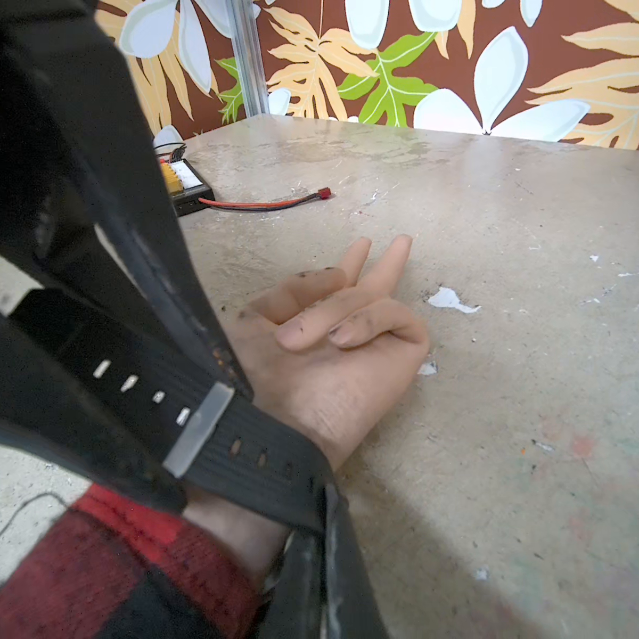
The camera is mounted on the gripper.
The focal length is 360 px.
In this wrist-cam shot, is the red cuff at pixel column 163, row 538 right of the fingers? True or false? False
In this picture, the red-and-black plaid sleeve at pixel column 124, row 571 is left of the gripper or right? left
